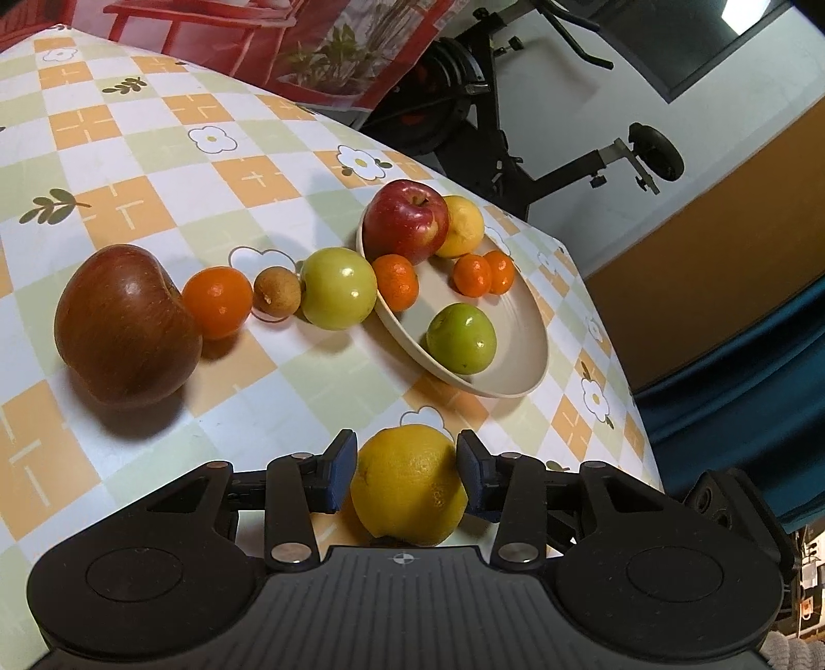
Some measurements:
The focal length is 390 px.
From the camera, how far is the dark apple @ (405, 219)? Around 24 cm.
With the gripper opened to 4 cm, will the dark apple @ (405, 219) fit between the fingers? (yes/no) No
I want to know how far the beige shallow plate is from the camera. It's about 31 cm away.
